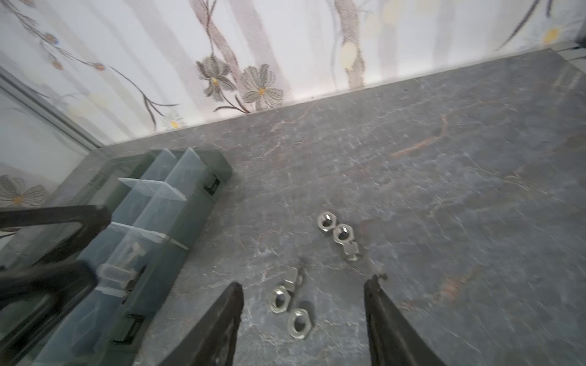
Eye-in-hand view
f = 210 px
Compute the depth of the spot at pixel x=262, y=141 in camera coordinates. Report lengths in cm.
~43.2 cm
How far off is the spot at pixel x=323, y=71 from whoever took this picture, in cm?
~42.5 cm
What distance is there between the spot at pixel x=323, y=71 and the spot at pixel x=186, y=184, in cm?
~33.0 cm
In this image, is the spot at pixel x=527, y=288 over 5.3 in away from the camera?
yes
